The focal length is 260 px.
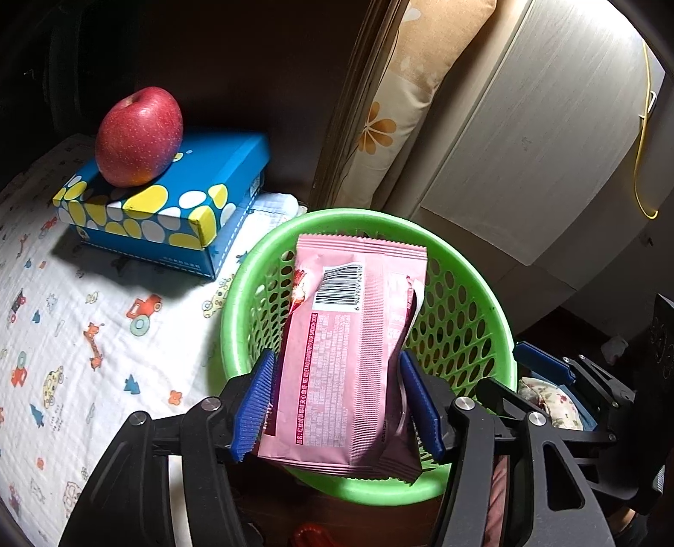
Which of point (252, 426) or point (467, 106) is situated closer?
point (252, 426)

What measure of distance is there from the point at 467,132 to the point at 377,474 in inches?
20.67

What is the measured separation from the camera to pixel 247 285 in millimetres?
181

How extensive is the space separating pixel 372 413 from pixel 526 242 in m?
0.638

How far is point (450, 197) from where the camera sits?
516 millimetres

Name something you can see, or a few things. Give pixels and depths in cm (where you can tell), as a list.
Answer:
- green mesh basket (486, 321)
- blue spotted box (174, 206): 16.7 cm
- red apple (138, 136): 13.5 cm
- floral cushion (392, 108): 47.0 cm
- cartoon-print cloth (59, 338)
- pink snack wrapper (349, 338): 11.2 cm

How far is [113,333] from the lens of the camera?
0.174m

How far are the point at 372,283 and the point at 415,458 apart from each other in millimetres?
83

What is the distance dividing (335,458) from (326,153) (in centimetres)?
29.2

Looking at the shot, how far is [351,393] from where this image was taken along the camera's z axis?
0.100 metres

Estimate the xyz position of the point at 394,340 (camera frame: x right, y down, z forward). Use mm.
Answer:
(26, 29, 113)

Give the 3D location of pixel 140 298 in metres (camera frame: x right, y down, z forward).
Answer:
(-0.189, 0.021, 0.200)

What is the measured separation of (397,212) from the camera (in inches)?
27.80

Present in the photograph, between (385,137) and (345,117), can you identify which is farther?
(385,137)

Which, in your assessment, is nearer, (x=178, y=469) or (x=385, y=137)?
(x=178, y=469)

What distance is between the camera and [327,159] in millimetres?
295

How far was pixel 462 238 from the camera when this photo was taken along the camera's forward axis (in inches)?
23.29

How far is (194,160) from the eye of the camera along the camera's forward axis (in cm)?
20.5
